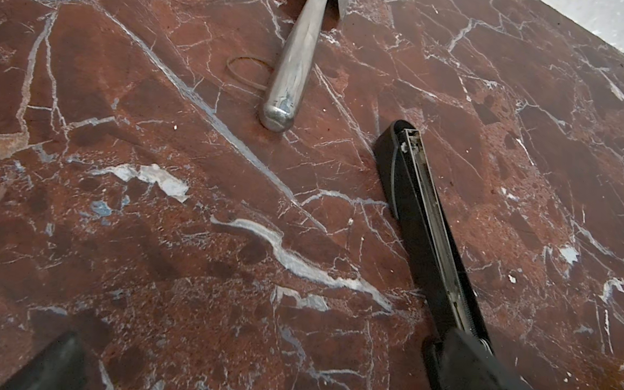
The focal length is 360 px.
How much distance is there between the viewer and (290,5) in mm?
311

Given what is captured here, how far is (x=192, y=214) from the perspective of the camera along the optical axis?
21.2 cm

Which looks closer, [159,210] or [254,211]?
[159,210]

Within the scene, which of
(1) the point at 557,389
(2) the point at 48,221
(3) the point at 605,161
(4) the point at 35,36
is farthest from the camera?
(3) the point at 605,161

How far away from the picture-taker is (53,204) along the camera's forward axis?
179 mm

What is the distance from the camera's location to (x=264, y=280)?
0.220m

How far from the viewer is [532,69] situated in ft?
1.469

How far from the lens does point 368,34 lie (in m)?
0.344

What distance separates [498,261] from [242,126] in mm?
219

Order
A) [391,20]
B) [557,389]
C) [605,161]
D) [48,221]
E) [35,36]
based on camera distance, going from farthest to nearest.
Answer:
[605,161] > [391,20] > [557,389] > [35,36] > [48,221]

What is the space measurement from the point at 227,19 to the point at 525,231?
296mm

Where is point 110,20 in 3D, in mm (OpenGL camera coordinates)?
(-142, 114, -227)

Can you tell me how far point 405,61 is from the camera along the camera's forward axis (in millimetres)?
352

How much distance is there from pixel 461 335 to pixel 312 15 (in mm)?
245

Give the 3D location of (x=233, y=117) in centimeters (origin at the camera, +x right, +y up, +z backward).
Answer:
(-5.6, 5.1, -24.6)

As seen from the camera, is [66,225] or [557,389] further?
[557,389]

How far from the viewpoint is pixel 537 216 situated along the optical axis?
351 mm

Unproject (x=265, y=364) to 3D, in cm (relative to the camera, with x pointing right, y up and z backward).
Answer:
(-2.7, -8.3, -20.5)

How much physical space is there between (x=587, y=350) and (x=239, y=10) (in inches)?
14.23

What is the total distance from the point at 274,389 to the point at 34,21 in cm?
25.5

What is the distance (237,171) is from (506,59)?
35.8 cm

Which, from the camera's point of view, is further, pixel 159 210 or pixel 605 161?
pixel 605 161

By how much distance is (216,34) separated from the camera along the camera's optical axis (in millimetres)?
263
